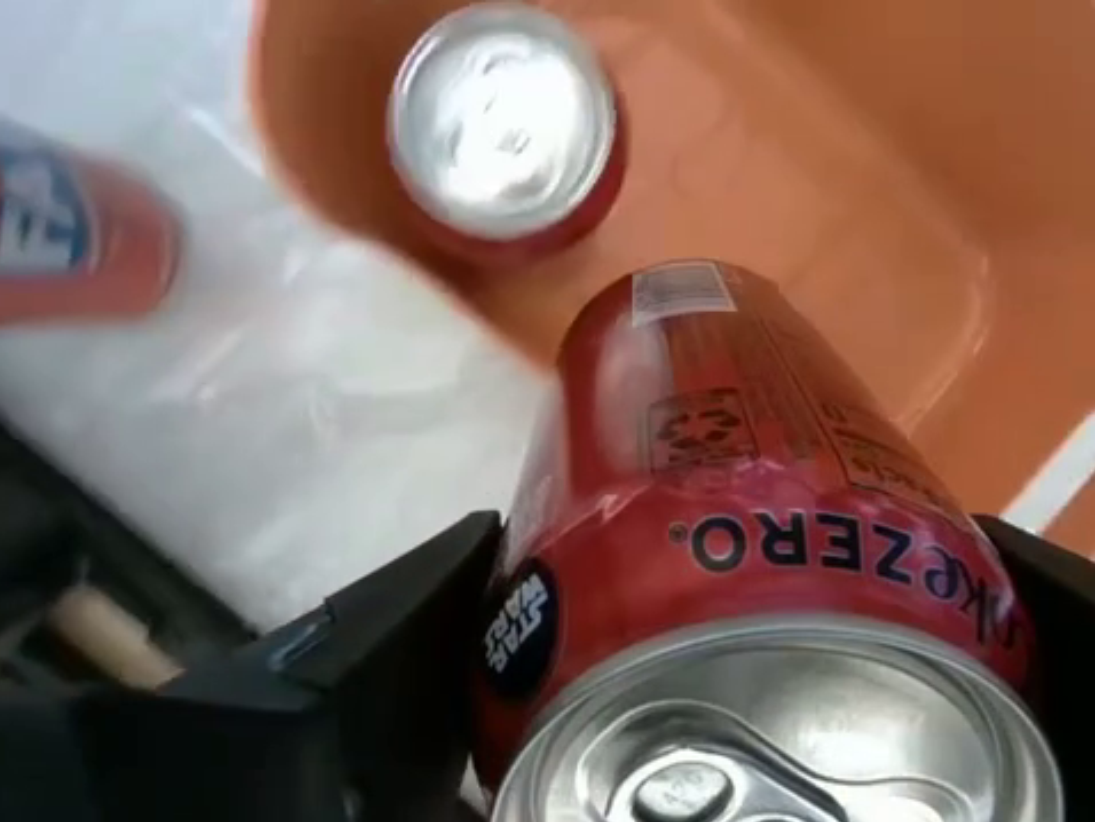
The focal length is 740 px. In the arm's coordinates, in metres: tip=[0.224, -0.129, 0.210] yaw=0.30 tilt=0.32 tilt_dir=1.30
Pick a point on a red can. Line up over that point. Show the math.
Red can: at (759, 516)
Where the gripper would land: (707, 548)
Gap right in the picture ≈ -0.005 m, ignoring height (the point only appears right of the landing spot because of the viewpoint)
Gap up in the picture ≈ 0.013 m
Picture right, in the arm's axes = (cos(yaw), sin(yaw)) = (cos(0.30), sin(0.30)) = (0.955, 0.296)
Picture up, in the arm's axes = (-sin(yaw), cos(yaw)) = (-0.296, 0.955)
Move = gap right * picture right + gap up * picture up = -0.005 * (0.955, 0.296) + 0.013 * (-0.296, 0.955) = (-0.009, 0.011) m
New position = tip + move = (0.224, -0.129) + (-0.009, 0.011) = (0.215, -0.118) m
Length of the move = sqrt((-0.009)^2 + 0.011^2) = 0.014 m
Already lined up (within 0.02 m)? 0.014 < 0.02, so yes
